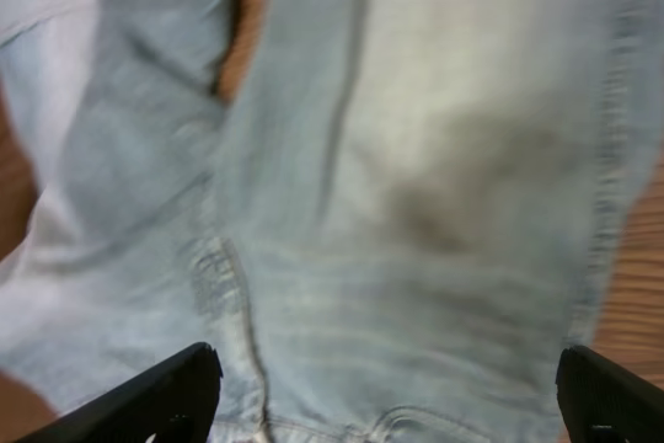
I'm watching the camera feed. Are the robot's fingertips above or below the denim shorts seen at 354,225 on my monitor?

Below

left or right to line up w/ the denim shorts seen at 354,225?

Left

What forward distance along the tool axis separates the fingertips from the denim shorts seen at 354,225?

Approx. 6.7 inches

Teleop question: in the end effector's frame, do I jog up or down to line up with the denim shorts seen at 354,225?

Down

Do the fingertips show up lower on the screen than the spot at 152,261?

Yes

